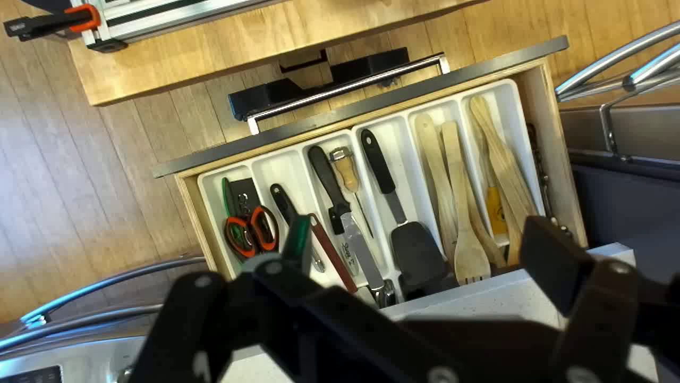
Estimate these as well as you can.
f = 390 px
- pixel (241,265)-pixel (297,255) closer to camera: pixel (297,255)
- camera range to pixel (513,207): 27 inches
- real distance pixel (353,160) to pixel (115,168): 44 inches
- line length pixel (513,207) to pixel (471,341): 26 inches
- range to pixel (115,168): 57 inches
